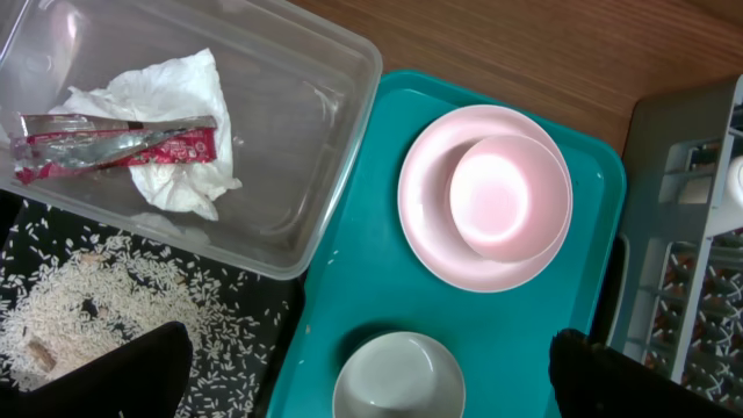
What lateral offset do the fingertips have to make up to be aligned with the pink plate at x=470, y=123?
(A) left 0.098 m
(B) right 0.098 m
B
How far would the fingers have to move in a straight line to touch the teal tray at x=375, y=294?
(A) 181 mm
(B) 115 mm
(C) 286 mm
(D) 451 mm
C
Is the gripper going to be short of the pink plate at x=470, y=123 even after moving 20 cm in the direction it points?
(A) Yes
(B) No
A
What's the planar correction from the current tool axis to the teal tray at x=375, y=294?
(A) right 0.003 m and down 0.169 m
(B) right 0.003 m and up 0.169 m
A
